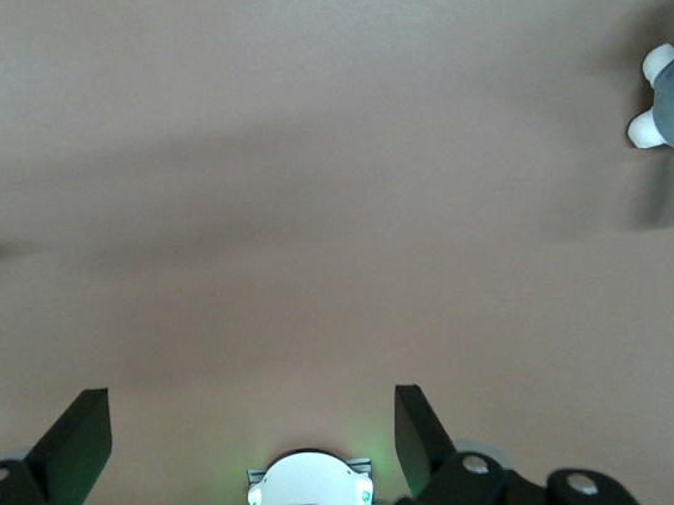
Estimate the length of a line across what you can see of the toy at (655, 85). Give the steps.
Actual size ≈ 10.3 cm
Endpoints: (655, 49), (655, 145)
Apparent size = 145 - 49 = 96 px
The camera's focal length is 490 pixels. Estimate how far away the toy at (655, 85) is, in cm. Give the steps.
Distance = focal length × actual size / apparent size = 490 × 10.3 / 96 = 52.6 cm
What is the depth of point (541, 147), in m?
0.562
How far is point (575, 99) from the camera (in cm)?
54.4
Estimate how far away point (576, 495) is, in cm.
9.2
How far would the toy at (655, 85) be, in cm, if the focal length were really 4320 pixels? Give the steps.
Distance = focal length × actual size / apparent size = 4320 × 10.3 / 96 = 463.5 cm
